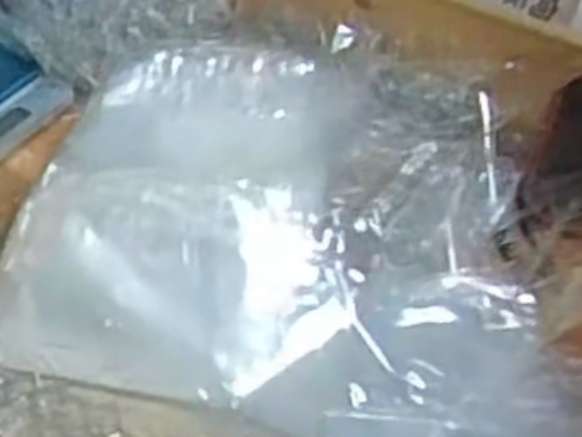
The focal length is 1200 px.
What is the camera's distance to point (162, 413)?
527 mm

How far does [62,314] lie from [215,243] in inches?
3.02

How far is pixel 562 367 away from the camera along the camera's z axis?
54.5 cm

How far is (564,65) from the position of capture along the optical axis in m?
0.584

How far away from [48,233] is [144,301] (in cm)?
6.0

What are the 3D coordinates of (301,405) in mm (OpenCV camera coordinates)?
(4, 80, 522)

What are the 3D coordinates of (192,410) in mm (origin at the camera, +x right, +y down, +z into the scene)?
(-43, 84, 527)

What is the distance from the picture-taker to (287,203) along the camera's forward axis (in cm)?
56.8

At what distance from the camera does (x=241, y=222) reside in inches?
21.66

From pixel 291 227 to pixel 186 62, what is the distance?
119 mm

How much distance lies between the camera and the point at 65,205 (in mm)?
562

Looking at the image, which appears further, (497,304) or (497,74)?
(497,74)

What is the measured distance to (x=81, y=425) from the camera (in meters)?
0.521

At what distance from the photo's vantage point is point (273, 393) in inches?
20.77

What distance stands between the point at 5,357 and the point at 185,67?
17.6cm

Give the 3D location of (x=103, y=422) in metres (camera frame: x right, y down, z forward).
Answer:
(-0.082, 0.089, 0.523)

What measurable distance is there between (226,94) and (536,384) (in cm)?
20.7

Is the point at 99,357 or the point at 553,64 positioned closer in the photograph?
the point at 99,357

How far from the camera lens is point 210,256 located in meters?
0.544

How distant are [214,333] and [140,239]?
0.055m

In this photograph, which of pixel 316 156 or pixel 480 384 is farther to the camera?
pixel 316 156
